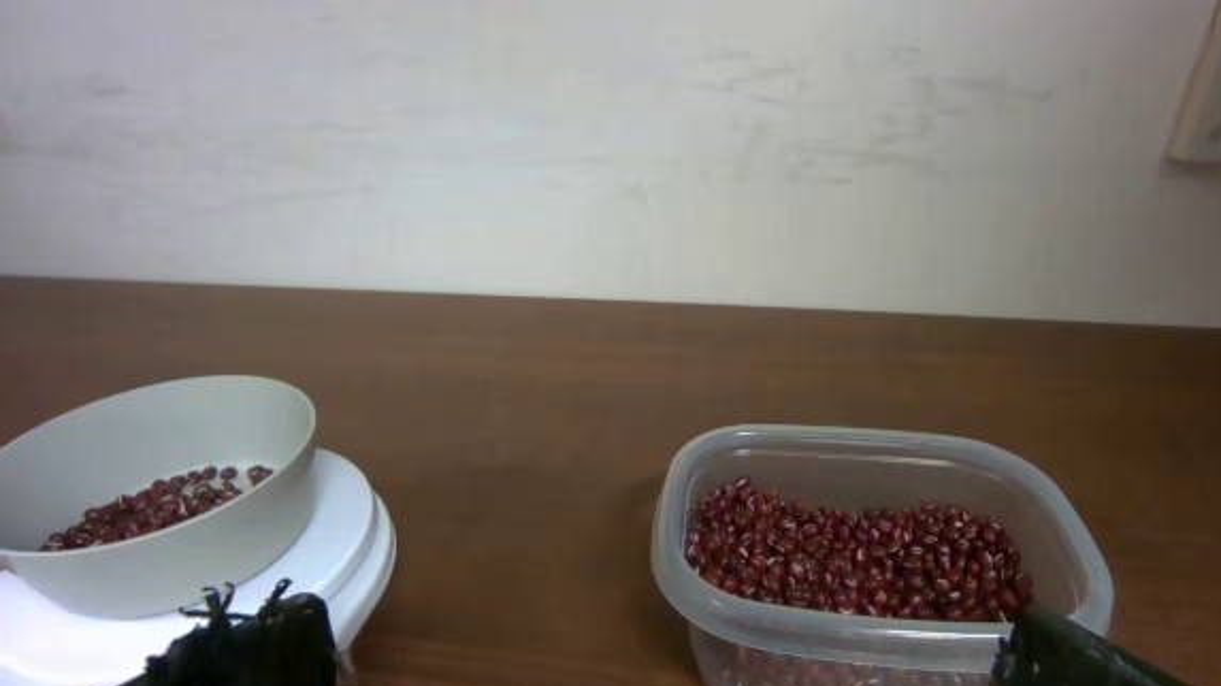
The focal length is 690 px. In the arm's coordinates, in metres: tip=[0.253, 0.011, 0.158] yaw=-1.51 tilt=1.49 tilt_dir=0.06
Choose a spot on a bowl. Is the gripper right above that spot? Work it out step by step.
Bowl: at (173, 427)
Spot straight below the gripper: below the picture
Offset right in the picture ≈ -0.239 m
Offset up in the picture ≈ 0.205 m
Picture right, in the arm's axes = (cos(yaw), sin(yaw)) = (cos(-1.51), sin(-1.51)) = (0.061, -0.998)
Picture up, in the arm's axes = (-sin(yaw), cos(yaw)) = (0.998, 0.061)
Move = offset right · picture right + offset up · picture up = -0.239 · (0.061, -0.998) + 0.205 · (0.998, 0.061) = (0.190, 0.251) m
New position = tip + move = (0.253, 0.011) + (0.190, 0.251) = (0.443, 0.262) m
Distance to move = √(0.190² + 0.251²) = 0.315 m
Lined up (within 0.02 m)? 0.315 ≥ 0.02, so no
